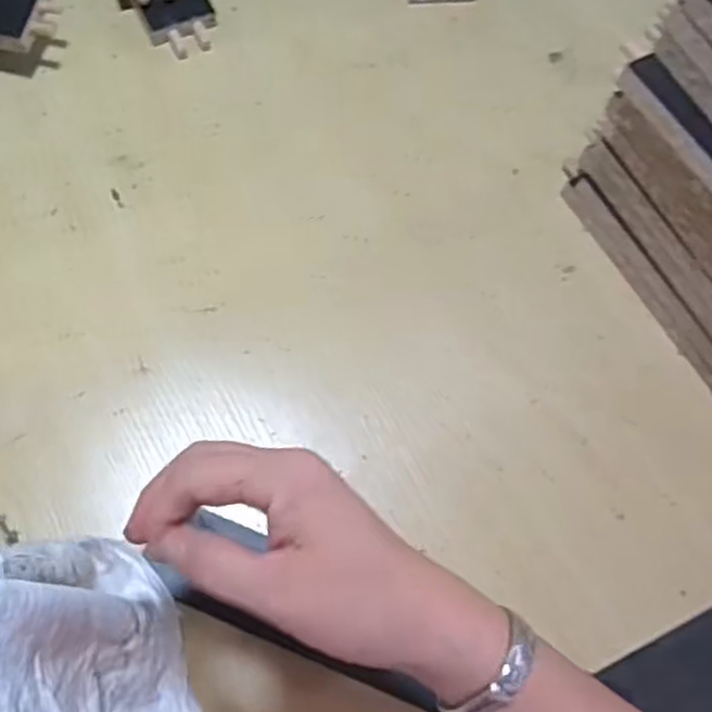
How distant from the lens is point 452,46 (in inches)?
25.86

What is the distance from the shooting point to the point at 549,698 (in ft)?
0.98

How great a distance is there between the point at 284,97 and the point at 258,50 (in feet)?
0.16

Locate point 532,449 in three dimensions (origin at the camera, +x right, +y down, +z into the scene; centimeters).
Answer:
(10.9, 6.1, 53.9)

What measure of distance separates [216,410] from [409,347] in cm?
13.8

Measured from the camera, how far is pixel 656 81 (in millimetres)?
486

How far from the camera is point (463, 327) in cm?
56.9

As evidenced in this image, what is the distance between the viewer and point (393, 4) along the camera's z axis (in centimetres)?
66.2

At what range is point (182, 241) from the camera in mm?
562

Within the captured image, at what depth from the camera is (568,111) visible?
65.2 centimetres

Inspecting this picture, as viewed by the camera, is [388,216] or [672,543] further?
[388,216]

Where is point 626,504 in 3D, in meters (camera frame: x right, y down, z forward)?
(0.166, 0.095, 0.537)

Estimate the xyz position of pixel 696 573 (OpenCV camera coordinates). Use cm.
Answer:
(20.2, 13.4, 52.1)

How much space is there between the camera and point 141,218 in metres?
0.56

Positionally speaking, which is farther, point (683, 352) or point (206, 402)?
point (683, 352)

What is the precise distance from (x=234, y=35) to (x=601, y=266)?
13.00 inches

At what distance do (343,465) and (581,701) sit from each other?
0.24m

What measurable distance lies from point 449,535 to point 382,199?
0.25 meters

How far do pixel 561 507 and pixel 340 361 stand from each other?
0.17m

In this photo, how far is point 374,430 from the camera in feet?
1.72
